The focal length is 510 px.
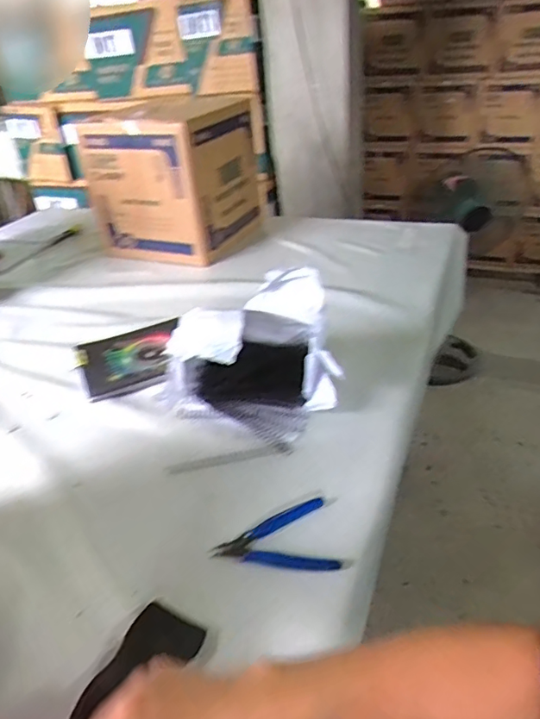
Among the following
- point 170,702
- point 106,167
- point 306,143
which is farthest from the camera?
point 306,143

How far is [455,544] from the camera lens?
53.71 inches

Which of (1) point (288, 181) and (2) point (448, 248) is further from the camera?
(1) point (288, 181)

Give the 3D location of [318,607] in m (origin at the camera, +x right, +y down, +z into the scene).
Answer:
(0.042, 0.212, 0.439)

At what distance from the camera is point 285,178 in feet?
5.660

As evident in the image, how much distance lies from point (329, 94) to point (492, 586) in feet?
4.682

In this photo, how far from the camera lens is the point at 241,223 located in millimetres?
1185

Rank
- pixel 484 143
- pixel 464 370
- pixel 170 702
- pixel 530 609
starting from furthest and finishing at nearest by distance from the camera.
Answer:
1. pixel 484 143
2. pixel 464 370
3. pixel 530 609
4. pixel 170 702

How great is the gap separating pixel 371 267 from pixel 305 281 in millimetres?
474

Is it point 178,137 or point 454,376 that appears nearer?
point 178,137

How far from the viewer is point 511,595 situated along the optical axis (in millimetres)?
1272

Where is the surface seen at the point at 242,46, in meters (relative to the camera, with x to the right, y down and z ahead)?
(-0.081, -0.929, 1.523)

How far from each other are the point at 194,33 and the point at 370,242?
38.36 inches

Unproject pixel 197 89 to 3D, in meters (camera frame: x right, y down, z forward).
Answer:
(-0.234, -0.869, 1.647)

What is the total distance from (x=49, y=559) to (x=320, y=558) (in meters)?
0.281

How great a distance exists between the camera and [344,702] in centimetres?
30.4

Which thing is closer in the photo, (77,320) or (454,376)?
(77,320)

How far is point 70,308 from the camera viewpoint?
3.289 feet

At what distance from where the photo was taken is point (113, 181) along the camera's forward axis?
1049 mm

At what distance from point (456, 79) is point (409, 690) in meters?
2.157

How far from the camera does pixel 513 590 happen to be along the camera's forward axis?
1279 millimetres

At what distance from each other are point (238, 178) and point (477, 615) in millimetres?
1162

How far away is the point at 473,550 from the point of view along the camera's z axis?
1.357 metres
